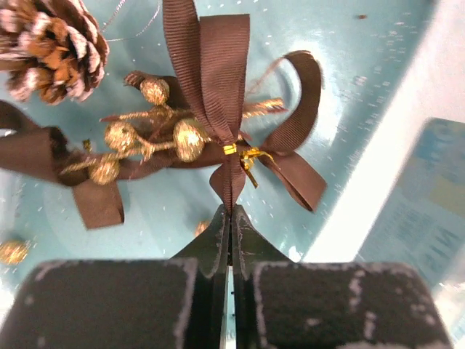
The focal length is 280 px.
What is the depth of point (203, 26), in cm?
10.2
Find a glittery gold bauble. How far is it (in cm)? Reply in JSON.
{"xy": [13, 251], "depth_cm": 16.0}
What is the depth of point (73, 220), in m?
0.17
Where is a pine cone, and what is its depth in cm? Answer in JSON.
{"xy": [54, 49], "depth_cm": 10.3}
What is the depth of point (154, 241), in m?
0.18
